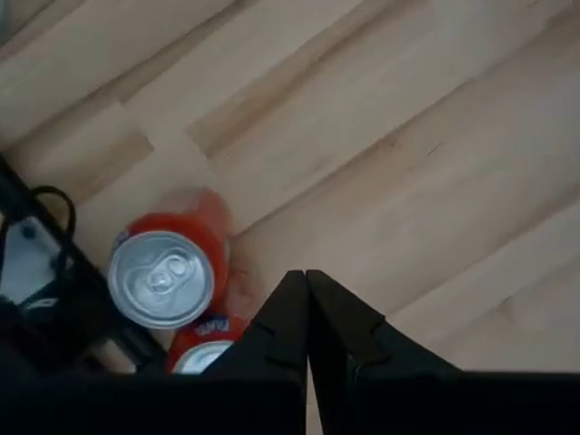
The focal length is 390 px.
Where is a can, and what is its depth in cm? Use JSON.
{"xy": [203, 340], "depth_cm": 21.5}
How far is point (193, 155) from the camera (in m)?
0.307
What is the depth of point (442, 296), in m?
0.346
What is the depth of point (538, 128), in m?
0.315
